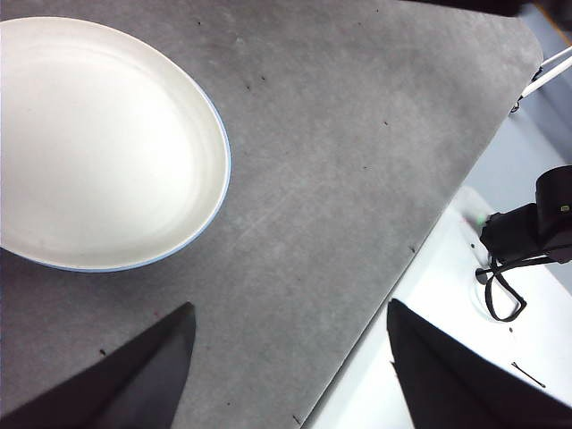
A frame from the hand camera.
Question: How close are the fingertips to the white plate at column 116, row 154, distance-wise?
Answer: about 9.8 in

